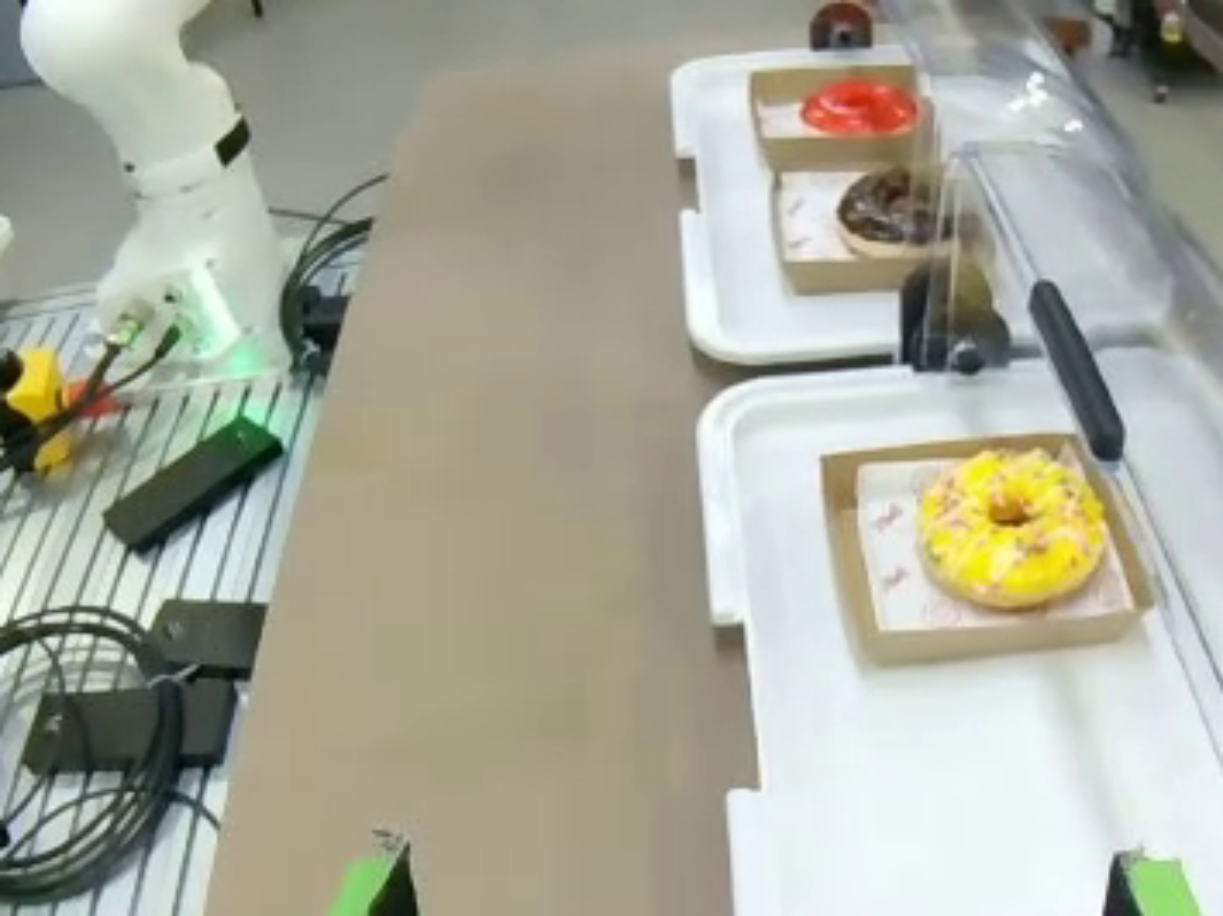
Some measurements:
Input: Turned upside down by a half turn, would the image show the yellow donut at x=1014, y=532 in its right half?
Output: no
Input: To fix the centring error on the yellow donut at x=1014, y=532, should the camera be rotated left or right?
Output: right
